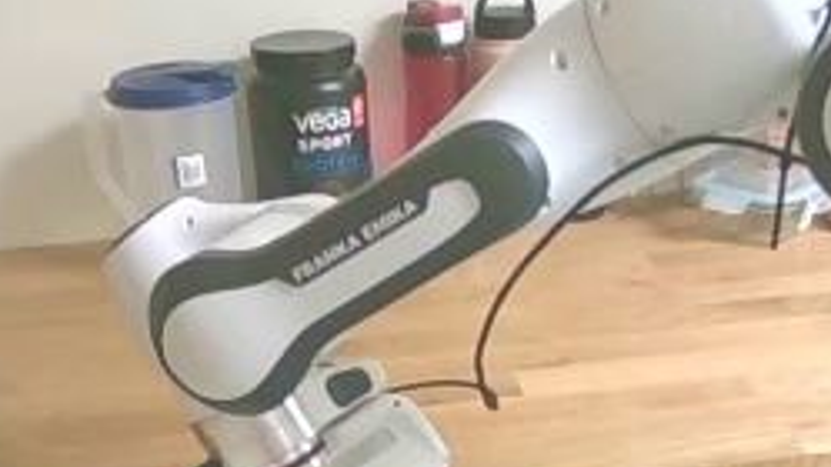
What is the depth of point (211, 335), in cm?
73.8
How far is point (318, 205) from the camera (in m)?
0.835
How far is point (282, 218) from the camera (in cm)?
80.9
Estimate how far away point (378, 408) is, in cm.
91.4
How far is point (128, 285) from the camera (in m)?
0.849
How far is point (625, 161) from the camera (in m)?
0.708
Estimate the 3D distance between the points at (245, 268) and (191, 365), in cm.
6.6
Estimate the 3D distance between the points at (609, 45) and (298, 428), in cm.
33.3
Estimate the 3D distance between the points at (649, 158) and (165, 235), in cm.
32.0
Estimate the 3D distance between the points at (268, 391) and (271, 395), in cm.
0.4
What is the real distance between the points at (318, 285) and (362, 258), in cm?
3.0
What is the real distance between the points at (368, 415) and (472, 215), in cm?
24.8
